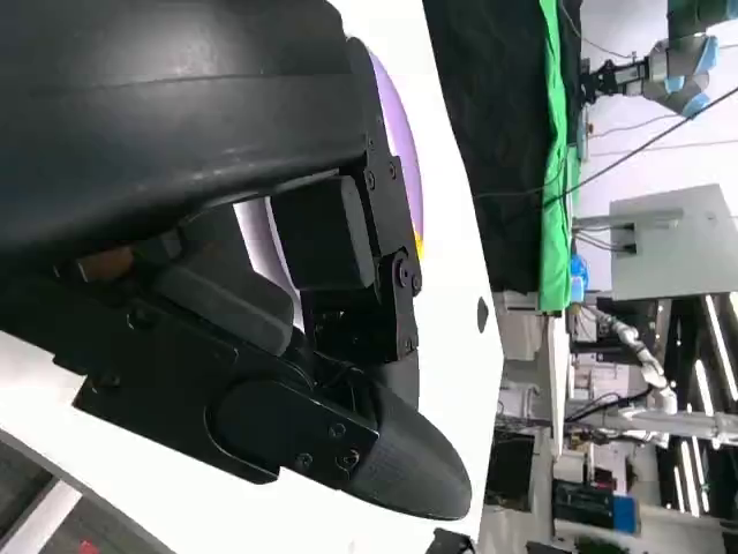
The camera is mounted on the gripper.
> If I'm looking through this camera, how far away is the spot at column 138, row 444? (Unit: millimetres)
173
